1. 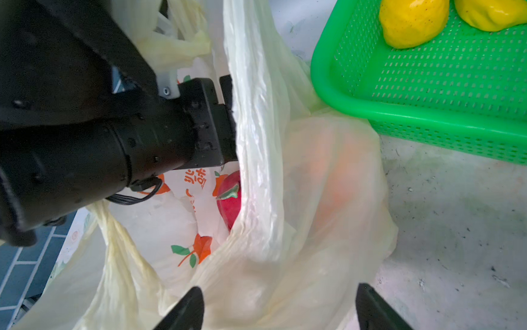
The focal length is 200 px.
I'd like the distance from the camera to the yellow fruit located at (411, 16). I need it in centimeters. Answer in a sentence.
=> The camera sees the yellow fruit located at (411, 16) at a depth of 22.7 cm.
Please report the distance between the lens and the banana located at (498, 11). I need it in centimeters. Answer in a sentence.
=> The distance between the lens and the banana located at (498, 11) is 21.3 cm.
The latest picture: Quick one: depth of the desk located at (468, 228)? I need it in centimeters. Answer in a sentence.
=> The z-distance from the camera to the desk located at (468, 228) is 18.1 cm.
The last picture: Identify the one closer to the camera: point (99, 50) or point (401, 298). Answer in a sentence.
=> Of point (99, 50) and point (401, 298), nearest the camera position is point (99, 50).
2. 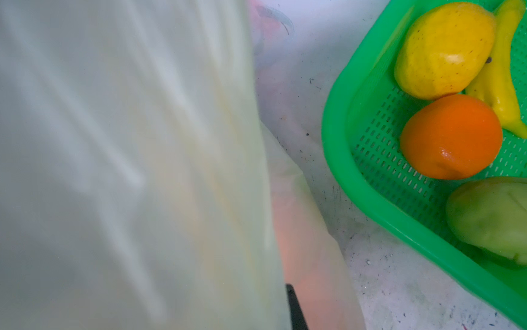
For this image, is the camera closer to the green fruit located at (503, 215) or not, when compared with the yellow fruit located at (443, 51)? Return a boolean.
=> True
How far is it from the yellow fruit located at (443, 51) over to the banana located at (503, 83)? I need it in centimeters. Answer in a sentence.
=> A string stretched from the yellow fruit located at (443, 51) to the banana located at (503, 83) would measure 9.1 cm.
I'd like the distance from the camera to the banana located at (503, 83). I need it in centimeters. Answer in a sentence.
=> The distance from the camera to the banana located at (503, 83) is 19.4 cm.
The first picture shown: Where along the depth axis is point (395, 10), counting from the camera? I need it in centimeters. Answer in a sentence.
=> Seen from the camera, point (395, 10) lies at a depth of 23.4 cm.
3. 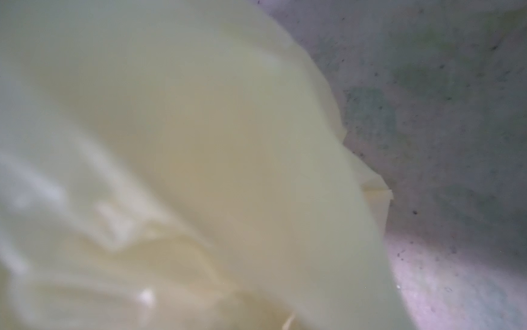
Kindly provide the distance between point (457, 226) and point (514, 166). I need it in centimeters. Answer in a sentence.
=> Point (514, 166) lies at a distance from point (457, 226) of about 4.2 cm.
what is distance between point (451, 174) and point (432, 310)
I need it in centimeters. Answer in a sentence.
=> The actual distance between point (451, 174) and point (432, 310) is close to 8.5 cm.
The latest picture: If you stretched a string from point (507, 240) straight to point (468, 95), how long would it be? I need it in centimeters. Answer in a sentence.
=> The vector from point (507, 240) to point (468, 95) has a length of 8.2 cm.
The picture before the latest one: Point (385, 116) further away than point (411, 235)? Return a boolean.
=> True
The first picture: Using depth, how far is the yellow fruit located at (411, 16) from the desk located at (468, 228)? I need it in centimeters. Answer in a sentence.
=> A straight line from the yellow fruit located at (411, 16) to the desk located at (468, 228) would be 21.9 cm long.
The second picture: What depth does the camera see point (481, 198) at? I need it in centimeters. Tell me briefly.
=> Along the camera's viewing axis, point (481, 198) is 16.1 cm out.
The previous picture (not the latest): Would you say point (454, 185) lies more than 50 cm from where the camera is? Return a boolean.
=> False
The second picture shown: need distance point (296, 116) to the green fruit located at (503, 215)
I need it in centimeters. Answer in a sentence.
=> Point (296, 116) and the green fruit located at (503, 215) are 19.7 cm apart.
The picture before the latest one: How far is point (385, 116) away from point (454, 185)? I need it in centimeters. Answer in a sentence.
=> A straight line from point (385, 116) to point (454, 185) would be 10.1 cm long.
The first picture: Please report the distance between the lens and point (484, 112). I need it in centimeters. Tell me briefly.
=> The depth of point (484, 112) is 20.6 cm.
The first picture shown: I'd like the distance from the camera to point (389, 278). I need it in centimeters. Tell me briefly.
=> Point (389, 278) is at a depth of 19.5 cm.
